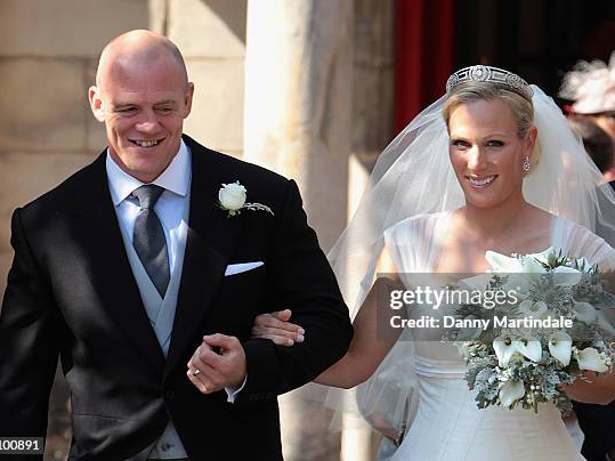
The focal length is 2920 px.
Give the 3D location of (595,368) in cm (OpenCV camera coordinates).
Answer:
(78, 37, 794)

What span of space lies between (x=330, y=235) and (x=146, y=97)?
5.09 metres

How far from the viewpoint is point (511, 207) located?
883cm

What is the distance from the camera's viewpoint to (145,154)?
8017 millimetres

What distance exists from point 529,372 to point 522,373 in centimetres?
2

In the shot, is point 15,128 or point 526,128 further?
point 15,128

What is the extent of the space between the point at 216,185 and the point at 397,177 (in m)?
1.50

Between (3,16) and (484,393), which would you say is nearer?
(484,393)

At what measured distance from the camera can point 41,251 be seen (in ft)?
26.6

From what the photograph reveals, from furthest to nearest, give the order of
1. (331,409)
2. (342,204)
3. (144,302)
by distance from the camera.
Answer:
(342,204) → (331,409) → (144,302)

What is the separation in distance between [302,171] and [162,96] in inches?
189

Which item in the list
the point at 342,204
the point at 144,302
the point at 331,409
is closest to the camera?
the point at 144,302

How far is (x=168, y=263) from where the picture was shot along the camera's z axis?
8024 mm

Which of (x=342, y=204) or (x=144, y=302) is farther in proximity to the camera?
(x=342, y=204)

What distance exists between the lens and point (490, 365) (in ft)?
26.5

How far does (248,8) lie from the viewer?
43.9 ft

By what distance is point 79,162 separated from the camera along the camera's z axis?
15.0 metres

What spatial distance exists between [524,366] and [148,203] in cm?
113

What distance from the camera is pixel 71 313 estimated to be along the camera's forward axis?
7.97 meters

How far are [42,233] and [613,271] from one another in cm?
180

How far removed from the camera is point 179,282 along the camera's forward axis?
7.93m

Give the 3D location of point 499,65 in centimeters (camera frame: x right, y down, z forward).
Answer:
(144, -124, 2198)

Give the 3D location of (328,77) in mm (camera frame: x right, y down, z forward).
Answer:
(90, -674, 12844)
